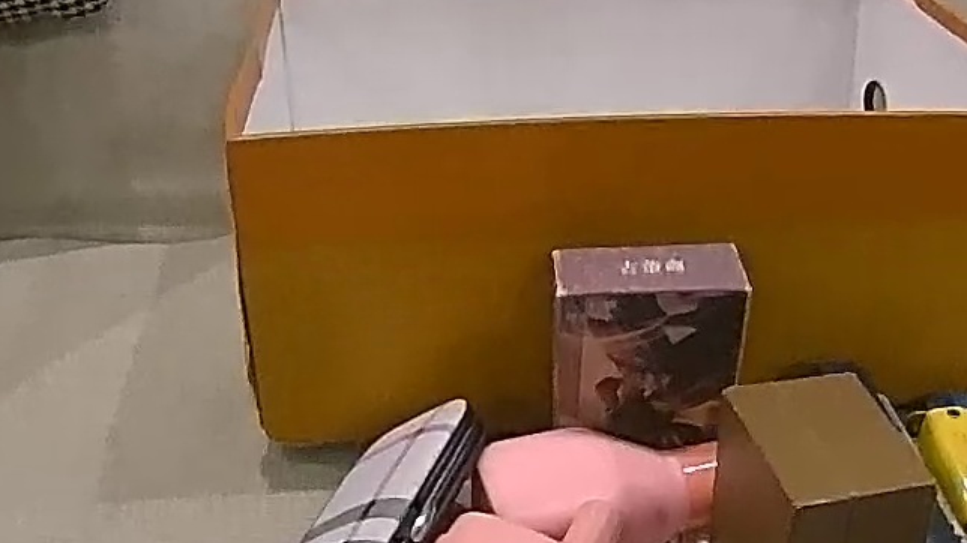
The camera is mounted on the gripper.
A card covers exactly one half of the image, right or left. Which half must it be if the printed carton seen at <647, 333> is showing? left
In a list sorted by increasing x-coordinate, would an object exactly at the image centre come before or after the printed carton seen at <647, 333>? before
